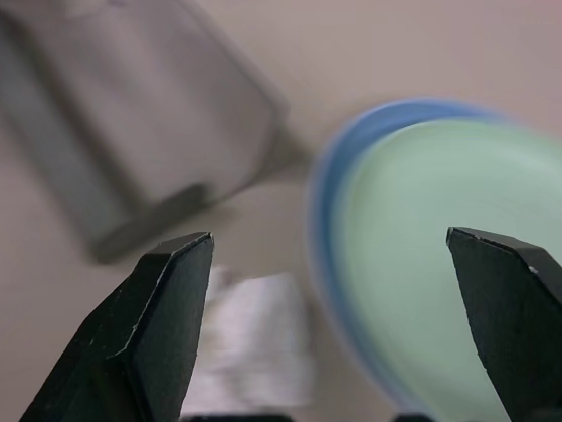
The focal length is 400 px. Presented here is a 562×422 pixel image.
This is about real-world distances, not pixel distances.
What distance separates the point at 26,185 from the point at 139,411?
0.501 feet

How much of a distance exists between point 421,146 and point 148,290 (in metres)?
0.20

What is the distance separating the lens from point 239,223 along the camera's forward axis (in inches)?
7.58

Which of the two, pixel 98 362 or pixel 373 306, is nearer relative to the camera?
pixel 98 362

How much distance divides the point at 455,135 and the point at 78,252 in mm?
212

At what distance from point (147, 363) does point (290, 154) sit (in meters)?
0.17

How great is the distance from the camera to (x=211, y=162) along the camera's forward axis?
0.619 ft

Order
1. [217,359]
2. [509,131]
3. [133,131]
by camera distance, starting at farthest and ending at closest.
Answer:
[509,131], [133,131], [217,359]

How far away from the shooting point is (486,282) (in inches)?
3.34

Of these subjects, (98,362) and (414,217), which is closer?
(98,362)

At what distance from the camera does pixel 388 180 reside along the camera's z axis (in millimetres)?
210

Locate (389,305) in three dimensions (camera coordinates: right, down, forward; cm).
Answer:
(4.9, 4.3, 17.9)

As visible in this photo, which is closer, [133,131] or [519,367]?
[519,367]

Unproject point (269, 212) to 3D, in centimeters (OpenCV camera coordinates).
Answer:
(-0.5, 0.0, 19.9)

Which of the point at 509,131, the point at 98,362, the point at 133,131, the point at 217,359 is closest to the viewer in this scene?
the point at 98,362

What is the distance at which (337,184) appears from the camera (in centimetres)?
19.6

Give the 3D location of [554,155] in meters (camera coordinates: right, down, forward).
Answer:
(0.178, -0.036, 0.253)

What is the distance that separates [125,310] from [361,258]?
135 mm

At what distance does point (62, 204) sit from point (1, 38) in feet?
0.27

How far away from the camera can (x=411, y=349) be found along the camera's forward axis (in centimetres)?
17.1

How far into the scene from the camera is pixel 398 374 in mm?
161

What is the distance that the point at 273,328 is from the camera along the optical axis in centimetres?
15.9

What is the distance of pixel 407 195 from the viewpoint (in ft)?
0.69
